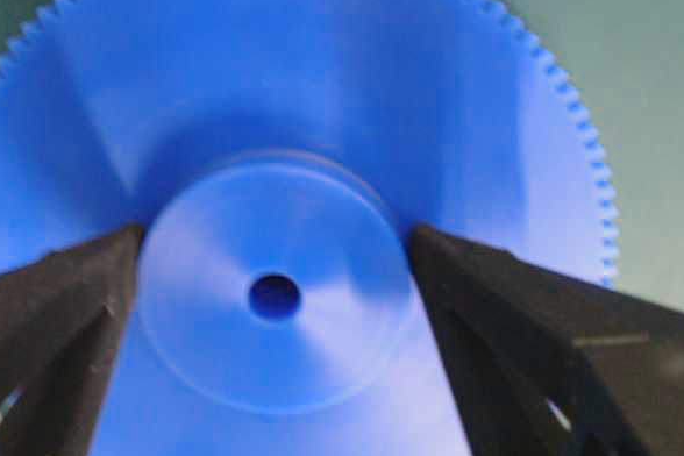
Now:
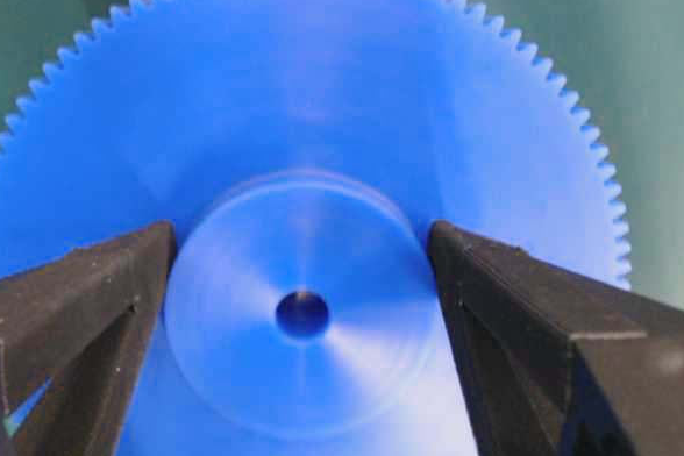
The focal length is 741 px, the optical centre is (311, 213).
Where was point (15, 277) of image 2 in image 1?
on the gripper
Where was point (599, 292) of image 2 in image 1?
on the gripper
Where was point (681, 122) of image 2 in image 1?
out of view
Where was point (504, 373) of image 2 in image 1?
on the gripper
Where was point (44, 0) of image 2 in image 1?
out of view
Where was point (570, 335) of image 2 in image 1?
on the gripper
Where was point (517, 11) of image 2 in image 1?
out of view
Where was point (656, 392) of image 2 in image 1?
on the gripper
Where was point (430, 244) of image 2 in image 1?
moved
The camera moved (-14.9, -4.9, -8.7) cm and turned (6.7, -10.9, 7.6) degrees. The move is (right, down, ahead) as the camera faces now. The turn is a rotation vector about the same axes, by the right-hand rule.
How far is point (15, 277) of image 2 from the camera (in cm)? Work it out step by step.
Match in image 1: it moves with the camera, so can't triangulate
Depth ≈ 12.4 cm
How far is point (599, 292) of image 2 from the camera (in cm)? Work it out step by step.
Match in image 1: it moves with the camera, so can't triangulate
Depth ≈ 11.1 cm
